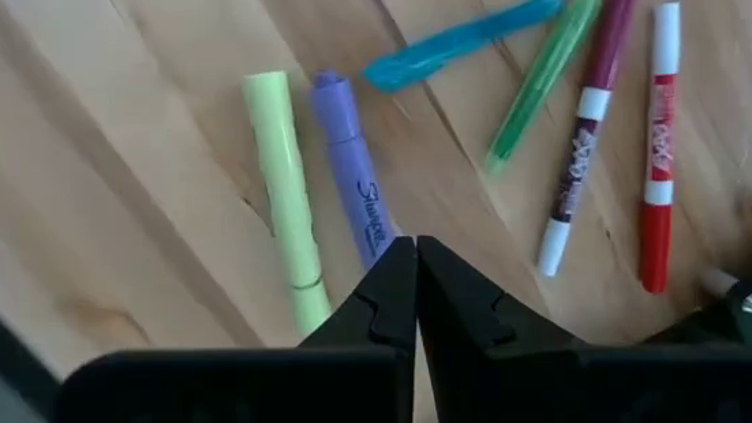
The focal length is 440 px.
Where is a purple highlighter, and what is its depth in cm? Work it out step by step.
Position in the image: (351, 184)
Edges: (333, 174), (371, 163)
Apparent size = √((371 − 333)² + (174 − 163)²) = 40 px
Real size ≈ 1.7 cm
Distance from the camera = focal length × real size / apparent size = 440 × 1.7 / 40 = 18.7 cm
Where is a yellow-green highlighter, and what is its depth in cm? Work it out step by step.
Position in the image: (284, 198)
Edges: (269, 206), (307, 199)
Apparent size = √((307 − 269)² + (206 − 199)²) = 39 px
Real size ≈ 1.7 cm
Distance from the camera = focal length × real size / apparent size = 440 × 1.7 / 39 = 19.2 cm
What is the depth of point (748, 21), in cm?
20.2
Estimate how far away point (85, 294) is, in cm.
20.5
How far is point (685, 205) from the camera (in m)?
0.223
